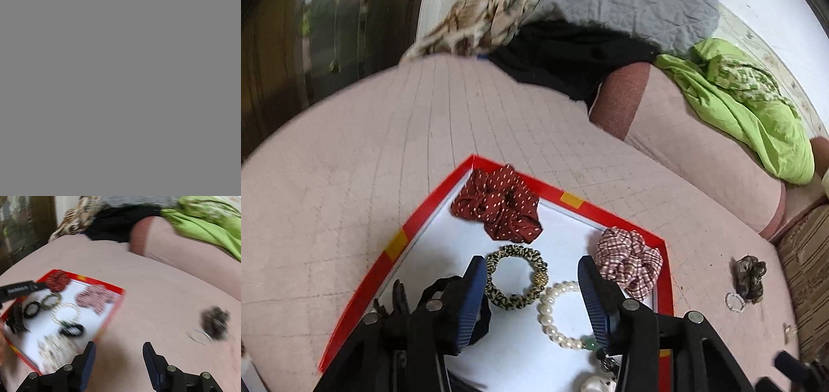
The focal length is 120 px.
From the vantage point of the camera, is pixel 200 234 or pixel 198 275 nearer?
pixel 200 234

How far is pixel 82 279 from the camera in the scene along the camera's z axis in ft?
1.136

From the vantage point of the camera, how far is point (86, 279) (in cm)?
34.3

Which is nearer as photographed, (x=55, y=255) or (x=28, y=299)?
(x=28, y=299)

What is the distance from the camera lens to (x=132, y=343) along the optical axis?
23.1cm

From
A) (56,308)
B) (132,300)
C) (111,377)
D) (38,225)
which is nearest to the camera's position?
(111,377)

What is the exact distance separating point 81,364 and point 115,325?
0.187m

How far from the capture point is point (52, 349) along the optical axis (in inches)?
6.64

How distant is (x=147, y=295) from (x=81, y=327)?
203 mm

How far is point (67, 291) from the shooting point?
0.321 meters

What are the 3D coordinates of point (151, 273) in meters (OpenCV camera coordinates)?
(0.113, -0.078, 0.439)

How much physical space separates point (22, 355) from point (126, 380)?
0.701 ft

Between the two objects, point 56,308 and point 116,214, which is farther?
point 116,214

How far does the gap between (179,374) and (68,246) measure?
0.700 m

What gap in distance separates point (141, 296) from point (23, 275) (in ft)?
1.611

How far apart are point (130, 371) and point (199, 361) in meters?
0.161

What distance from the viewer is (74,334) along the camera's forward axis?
21.4cm

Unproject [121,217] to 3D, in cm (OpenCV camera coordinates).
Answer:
(0.9, -43.8, 59.5)

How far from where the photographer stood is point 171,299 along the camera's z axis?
1.121 feet

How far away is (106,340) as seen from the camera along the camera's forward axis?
0.231 meters

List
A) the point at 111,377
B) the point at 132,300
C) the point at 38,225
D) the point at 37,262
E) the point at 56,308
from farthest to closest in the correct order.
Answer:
the point at 38,225 > the point at 37,262 > the point at 132,300 > the point at 56,308 > the point at 111,377

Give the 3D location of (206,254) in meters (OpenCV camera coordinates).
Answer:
(0.387, -0.197, 0.436)

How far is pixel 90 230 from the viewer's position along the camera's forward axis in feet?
2.302
